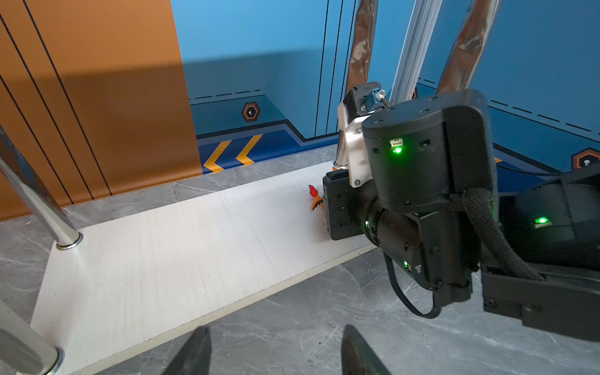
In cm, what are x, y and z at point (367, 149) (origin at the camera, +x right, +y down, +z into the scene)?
(4.6, -2.5, 18.3)

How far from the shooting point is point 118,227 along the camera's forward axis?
1.114 ft

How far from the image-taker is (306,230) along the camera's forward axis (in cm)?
36.7

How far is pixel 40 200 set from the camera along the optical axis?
10.49 inches

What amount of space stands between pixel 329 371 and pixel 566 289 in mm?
235

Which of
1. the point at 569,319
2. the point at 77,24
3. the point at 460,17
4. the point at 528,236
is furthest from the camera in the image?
the point at 460,17

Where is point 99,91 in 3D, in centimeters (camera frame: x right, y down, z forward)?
(-36.5, -16.4, 42.7)

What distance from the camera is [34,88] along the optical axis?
14.96 inches

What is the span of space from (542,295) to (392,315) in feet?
0.768

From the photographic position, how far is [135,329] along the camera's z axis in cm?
23.7

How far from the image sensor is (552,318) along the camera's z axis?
0.142 meters

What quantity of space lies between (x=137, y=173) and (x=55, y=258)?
270 millimetres

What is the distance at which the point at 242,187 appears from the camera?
0.437m

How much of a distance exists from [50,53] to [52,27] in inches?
1.48

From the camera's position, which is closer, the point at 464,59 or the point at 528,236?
the point at 528,236

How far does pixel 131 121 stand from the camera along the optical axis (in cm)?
47.7

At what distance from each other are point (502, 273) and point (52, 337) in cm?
38.2

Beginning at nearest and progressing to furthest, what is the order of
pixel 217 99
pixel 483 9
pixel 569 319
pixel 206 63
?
pixel 569 319 < pixel 483 9 < pixel 206 63 < pixel 217 99

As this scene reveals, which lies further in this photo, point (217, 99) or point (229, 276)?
point (217, 99)

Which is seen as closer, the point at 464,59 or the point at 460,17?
the point at 464,59

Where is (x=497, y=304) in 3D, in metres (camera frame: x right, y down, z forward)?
(0.116, 0.066, 0.160)

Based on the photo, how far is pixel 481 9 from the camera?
0.860 feet
